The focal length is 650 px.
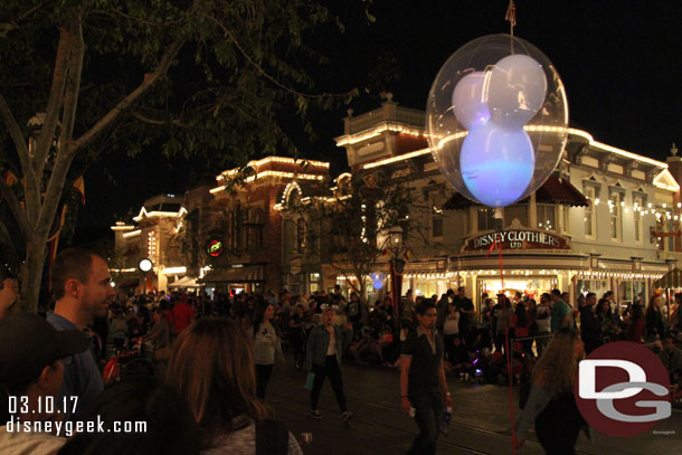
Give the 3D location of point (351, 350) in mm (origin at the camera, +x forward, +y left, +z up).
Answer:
(18406, -302, -3497)

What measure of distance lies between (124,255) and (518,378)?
62491 millimetres

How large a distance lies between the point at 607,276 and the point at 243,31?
76.0ft

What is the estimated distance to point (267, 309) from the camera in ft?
32.1

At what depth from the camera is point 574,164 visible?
2622 cm

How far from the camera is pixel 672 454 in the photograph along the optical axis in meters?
7.92

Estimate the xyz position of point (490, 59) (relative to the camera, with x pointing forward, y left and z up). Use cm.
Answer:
(746, -172, 193)

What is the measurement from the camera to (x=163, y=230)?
2420 inches

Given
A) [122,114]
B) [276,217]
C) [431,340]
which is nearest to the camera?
[431,340]

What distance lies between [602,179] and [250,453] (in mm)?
28144

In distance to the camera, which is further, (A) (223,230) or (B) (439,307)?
(A) (223,230)

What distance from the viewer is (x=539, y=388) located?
5.26m

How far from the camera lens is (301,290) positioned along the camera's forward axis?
3788 cm

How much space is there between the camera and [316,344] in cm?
1002

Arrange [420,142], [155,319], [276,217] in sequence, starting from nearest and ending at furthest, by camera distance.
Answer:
[155,319]
[420,142]
[276,217]

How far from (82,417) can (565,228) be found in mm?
25769

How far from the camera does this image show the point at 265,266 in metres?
40.5

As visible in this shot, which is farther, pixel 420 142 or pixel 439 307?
pixel 420 142

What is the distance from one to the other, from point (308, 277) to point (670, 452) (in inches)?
1190

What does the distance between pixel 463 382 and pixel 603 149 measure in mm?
17049

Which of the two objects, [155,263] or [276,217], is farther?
[155,263]

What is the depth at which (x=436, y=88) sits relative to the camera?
8.03 meters

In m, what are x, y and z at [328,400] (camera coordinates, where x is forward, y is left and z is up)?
(11.98, 0.24, -3.21)
